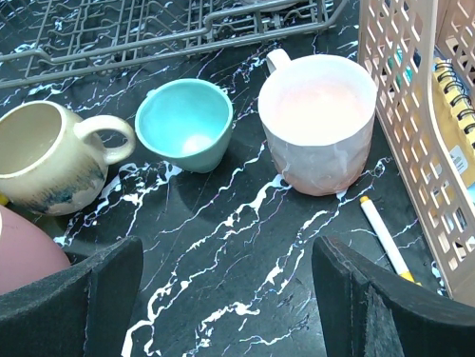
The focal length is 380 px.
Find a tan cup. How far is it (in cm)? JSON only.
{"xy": [45, 158], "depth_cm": 31.0}
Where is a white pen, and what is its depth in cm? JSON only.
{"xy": [372, 215], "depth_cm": 31.2}
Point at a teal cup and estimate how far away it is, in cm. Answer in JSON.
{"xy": [184, 116], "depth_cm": 37.9}
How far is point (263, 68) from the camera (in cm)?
42.6
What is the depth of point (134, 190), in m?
0.386
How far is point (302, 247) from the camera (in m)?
0.322
